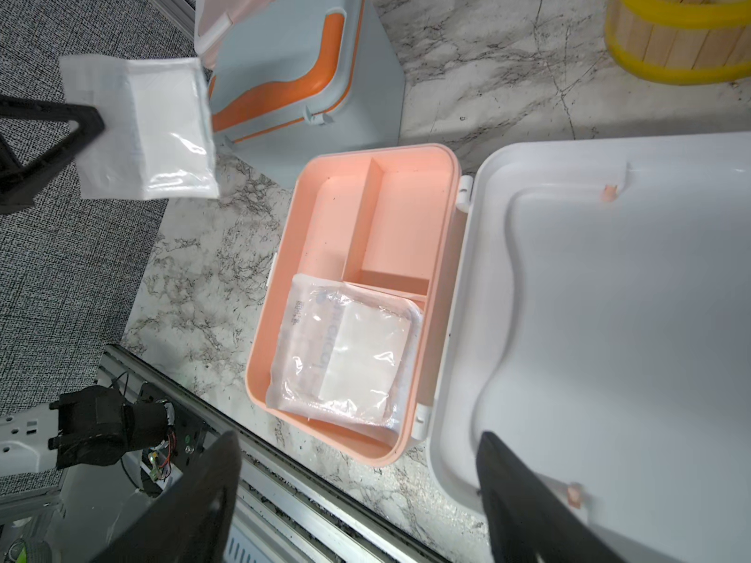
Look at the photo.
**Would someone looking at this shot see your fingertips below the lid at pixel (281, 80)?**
yes

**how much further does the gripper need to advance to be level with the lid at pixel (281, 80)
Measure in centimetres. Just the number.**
31.7

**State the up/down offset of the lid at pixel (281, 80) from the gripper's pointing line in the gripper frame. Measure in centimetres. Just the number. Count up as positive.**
+10.9

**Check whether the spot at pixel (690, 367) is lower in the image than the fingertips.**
no

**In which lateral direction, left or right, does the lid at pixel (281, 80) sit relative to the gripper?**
left

